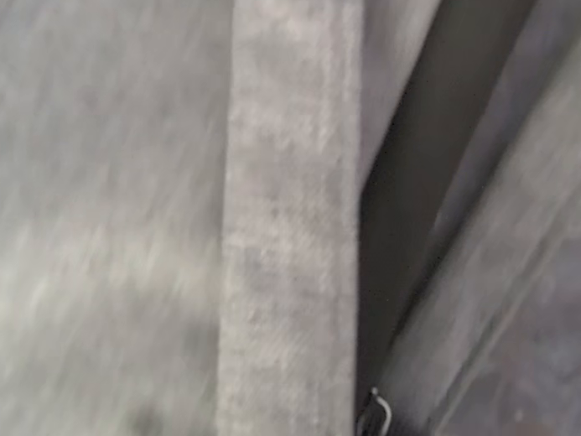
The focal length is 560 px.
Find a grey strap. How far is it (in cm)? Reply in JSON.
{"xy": [287, 314], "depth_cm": 8.5}
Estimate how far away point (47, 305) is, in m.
0.08
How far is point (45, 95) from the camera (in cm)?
8.1
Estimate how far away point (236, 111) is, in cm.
8.2
